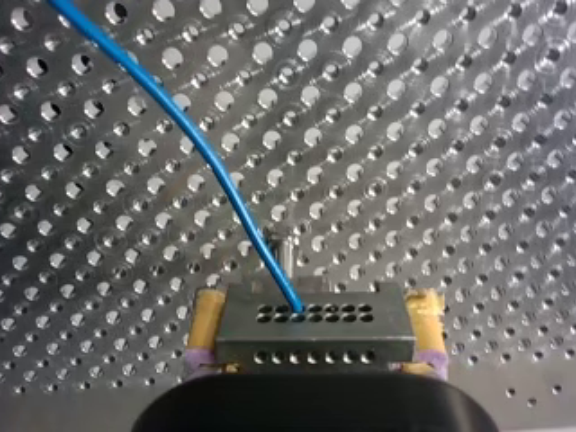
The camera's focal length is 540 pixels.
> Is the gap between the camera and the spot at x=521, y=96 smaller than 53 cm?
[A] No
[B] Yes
B
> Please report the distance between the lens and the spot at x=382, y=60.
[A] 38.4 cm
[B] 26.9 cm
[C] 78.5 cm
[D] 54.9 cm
B
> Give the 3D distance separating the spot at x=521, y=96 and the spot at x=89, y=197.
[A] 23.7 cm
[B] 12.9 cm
A
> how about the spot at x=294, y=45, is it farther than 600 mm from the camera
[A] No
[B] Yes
A
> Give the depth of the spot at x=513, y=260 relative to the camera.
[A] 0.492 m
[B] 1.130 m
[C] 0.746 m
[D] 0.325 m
D
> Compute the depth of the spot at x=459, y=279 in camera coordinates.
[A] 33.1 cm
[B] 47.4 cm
A
